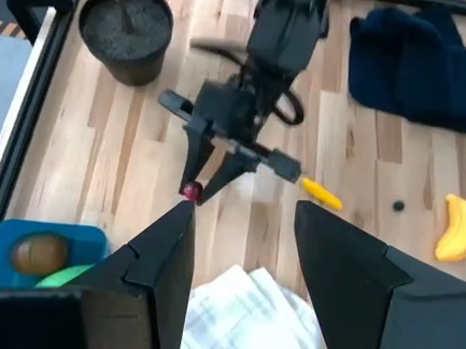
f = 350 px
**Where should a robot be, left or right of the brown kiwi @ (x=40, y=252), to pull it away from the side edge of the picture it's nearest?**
Right

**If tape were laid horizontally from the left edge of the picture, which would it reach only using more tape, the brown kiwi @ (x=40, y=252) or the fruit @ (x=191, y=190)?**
The fruit

